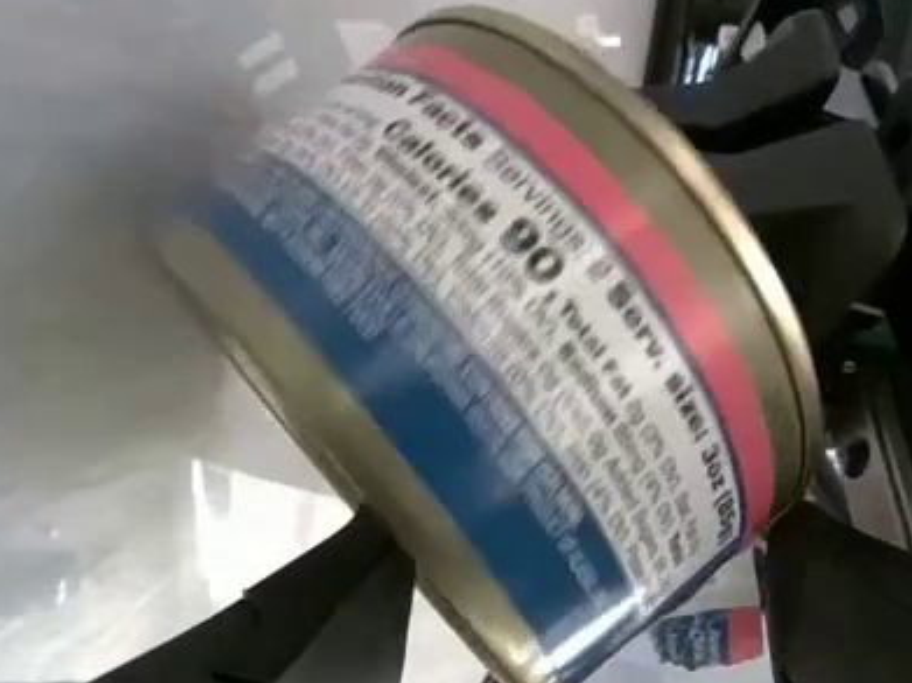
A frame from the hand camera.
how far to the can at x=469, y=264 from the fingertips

4.9 centimeters.

